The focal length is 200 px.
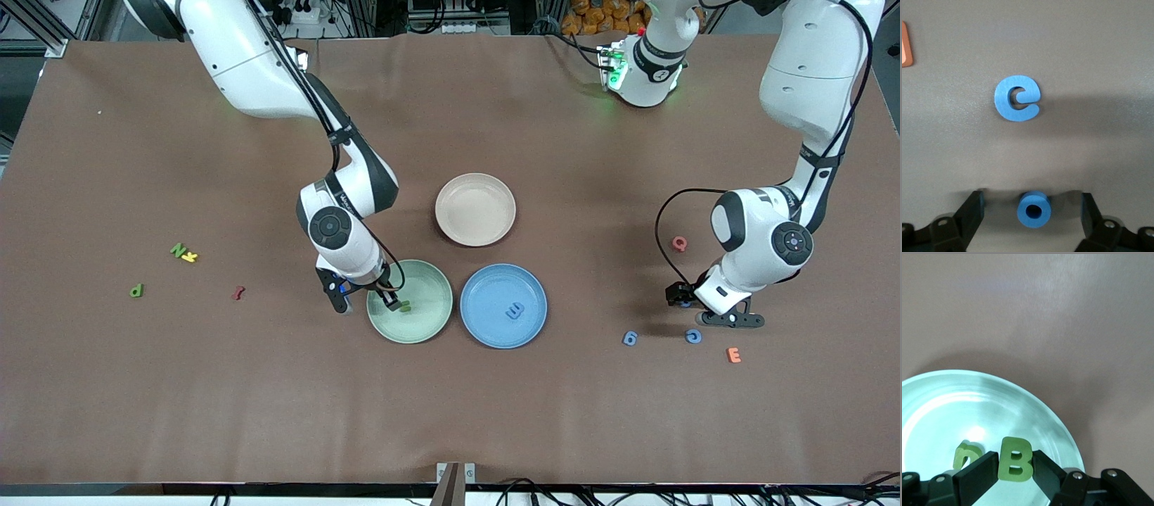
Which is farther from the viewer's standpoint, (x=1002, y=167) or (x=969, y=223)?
(x=1002, y=167)

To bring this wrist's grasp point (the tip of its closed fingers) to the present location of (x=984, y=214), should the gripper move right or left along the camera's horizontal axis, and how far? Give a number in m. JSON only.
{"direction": "left", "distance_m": 0.036}

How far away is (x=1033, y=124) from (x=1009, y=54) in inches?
2.05

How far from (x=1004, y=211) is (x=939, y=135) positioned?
7.4cm

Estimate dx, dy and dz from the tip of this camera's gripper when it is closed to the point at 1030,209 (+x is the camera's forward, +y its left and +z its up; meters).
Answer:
(-0.011, 0.001, 0.001)

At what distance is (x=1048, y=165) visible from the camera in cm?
15.0

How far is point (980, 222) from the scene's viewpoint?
0.16m

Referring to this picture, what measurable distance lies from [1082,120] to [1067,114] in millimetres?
13

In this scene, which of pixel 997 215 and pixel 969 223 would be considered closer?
pixel 969 223

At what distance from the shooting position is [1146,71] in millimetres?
139

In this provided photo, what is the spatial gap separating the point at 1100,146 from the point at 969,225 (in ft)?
0.34

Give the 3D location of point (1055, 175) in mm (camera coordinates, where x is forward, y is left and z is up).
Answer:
(150, -21, -37)

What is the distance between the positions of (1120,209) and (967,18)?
0.18 metres

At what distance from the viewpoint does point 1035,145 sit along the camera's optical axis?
0.15 meters

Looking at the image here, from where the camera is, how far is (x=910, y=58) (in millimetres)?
148

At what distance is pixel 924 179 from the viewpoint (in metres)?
0.16

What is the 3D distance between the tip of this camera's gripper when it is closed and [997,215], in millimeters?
28

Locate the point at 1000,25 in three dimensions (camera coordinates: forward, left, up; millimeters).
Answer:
(144, 19, 70)

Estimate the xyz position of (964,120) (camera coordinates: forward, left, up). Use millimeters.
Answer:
(152, 46, 4)

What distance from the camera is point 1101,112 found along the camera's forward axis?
14.4 centimetres

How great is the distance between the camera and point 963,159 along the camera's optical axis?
0.15 meters

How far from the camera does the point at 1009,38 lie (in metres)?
0.14

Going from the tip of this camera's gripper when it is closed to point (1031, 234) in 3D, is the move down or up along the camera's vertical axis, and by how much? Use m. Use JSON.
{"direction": "down", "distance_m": 0.019}
